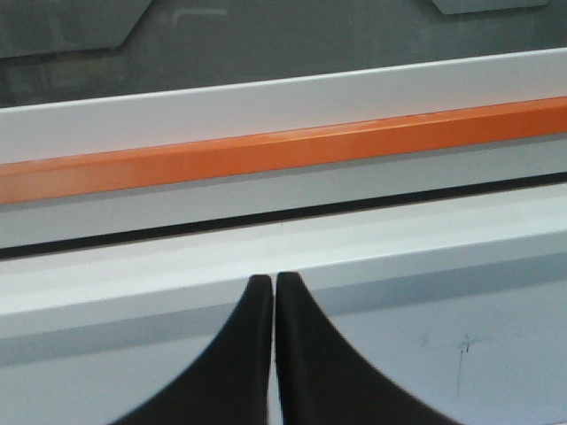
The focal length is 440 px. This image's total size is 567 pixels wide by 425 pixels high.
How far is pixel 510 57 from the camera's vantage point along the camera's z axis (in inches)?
12.80

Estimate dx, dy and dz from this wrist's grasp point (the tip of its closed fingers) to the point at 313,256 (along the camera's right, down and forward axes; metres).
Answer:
(0.027, 0.015, 0.186)

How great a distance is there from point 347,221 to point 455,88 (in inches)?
5.05

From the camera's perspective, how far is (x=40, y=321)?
29.1 cm

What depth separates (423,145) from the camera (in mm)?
320

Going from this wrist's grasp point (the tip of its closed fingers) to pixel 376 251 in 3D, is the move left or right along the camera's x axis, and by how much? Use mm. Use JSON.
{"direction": "right", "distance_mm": 72}

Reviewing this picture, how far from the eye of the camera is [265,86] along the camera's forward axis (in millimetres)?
309

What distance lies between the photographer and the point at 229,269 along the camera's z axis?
0.30 metres

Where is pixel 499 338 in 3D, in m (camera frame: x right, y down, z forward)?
(0.183, 0.120, 0.359)

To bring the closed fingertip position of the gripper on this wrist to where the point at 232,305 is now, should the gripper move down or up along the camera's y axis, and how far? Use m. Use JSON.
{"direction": "down", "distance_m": 0.048}

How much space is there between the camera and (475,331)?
13.93 inches

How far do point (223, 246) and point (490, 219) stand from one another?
201 mm

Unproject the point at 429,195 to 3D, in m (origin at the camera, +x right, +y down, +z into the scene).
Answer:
(0.128, 0.002, 0.362)

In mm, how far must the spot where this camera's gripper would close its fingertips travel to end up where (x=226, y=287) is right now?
181

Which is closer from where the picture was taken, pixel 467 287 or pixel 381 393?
pixel 381 393

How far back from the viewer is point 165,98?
30.3 cm

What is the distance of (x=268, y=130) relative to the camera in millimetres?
322

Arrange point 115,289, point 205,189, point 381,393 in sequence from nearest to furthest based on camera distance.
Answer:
point 381,393 < point 115,289 < point 205,189

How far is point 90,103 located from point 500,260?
0.31 m

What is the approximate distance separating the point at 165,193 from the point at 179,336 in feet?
0.34

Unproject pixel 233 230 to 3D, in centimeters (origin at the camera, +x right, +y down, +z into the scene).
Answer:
(-3.2, 2.9, 33.6)

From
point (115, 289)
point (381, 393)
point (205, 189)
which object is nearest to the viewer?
point (381, 393)

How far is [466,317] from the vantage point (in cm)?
34.8

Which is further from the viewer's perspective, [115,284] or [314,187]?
[314,187]

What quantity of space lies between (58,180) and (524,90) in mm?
347

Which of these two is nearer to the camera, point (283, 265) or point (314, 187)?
point (283, 265)

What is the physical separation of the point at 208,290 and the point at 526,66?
0.29 meters
